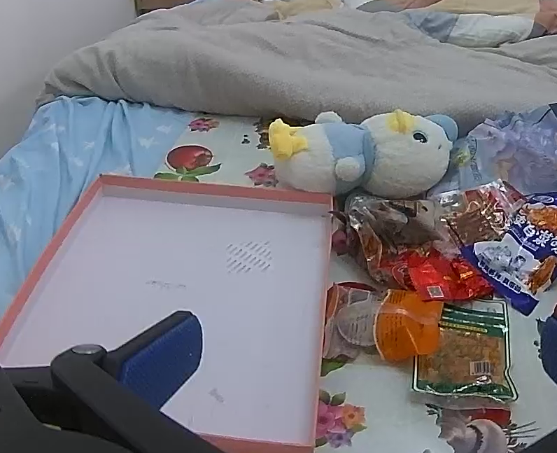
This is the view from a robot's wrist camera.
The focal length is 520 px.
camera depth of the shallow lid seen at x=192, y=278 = 571 millimetres
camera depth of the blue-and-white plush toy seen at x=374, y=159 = 645 millimetres
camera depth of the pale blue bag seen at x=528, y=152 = 653 millimetres
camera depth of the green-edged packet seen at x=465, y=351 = 468 millimetres
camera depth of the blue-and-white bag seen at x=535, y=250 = 562 millimetres
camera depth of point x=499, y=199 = 640 millimetres
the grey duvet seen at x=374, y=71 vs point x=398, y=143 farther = The grey duvet seen at x=374, y=71
